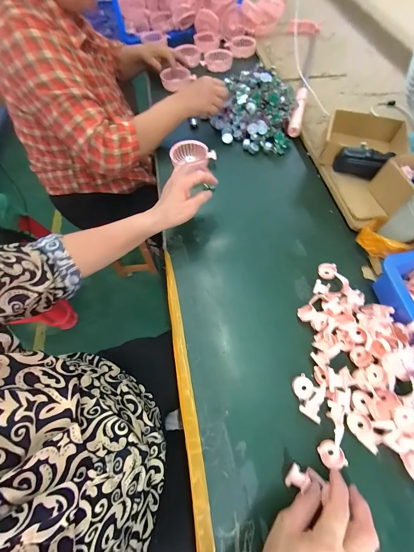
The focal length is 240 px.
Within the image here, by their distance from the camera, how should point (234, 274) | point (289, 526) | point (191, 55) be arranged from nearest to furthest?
point (289, 526), point (234, 274), point (191, 55)

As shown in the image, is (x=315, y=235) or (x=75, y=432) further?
(x=315, y=235)

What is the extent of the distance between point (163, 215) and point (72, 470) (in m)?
0.355

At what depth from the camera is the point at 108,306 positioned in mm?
1141

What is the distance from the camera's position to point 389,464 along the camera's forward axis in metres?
0.316

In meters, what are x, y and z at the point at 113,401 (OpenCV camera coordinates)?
(-0.141, 0.189, 0.365)

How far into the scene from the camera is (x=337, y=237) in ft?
1.609

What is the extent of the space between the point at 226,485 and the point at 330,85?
0.967 metres

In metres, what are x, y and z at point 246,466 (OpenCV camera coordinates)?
(0.052, 0.254, 0.324)

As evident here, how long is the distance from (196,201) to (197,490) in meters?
0.428

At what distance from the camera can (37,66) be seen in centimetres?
49.0

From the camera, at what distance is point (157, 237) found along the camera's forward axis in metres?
1.102

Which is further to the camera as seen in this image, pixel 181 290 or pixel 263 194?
pixel 263 194

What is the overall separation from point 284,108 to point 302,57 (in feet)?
1.274

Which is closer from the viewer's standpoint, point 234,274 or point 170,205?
point 170,205

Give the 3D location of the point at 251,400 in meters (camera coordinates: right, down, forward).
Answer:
(0.066, 0.184, 0.358)

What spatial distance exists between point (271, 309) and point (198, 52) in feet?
2.928

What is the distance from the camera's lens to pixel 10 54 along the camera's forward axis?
48.7cm

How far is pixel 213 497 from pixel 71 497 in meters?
0.177

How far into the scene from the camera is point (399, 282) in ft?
1.229

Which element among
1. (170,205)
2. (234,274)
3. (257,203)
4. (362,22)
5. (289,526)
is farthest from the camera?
(362,22)

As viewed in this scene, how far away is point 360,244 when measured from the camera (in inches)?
17.53

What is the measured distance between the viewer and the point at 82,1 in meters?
0.597
